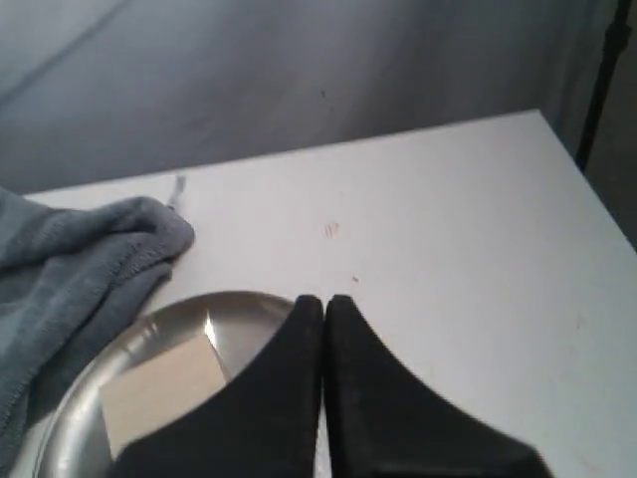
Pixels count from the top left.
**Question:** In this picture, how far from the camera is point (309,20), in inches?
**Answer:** ~31.4 in

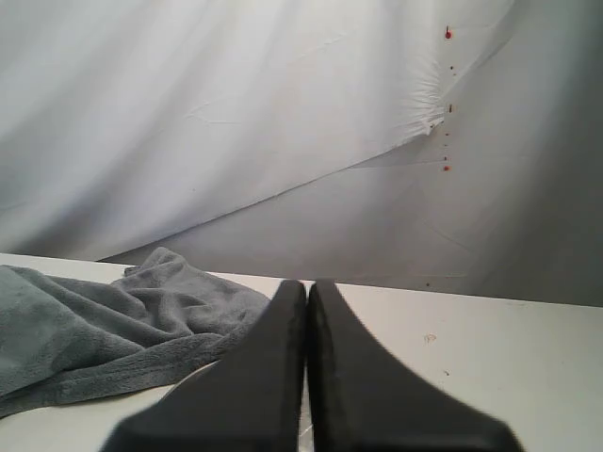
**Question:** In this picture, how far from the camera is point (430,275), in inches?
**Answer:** ~39.5 in

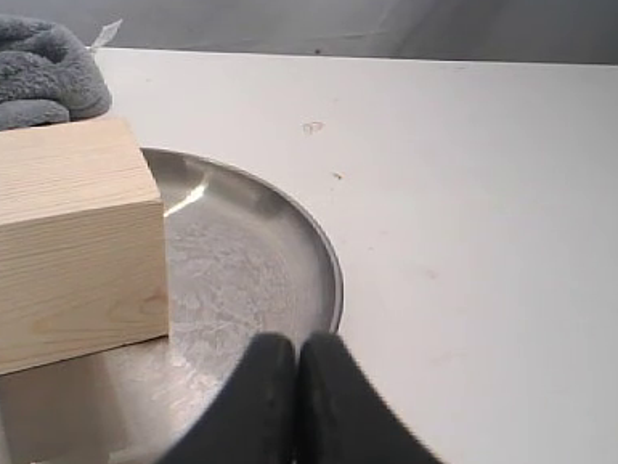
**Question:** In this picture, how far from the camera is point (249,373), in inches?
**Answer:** ~4.0 in

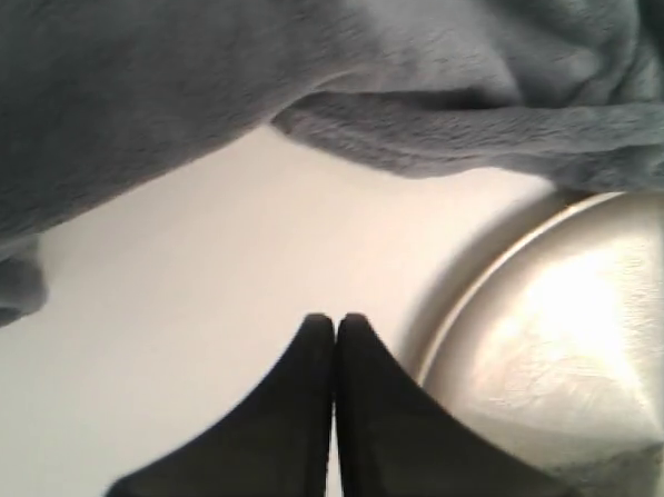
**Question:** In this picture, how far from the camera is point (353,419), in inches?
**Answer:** ~3.2 in

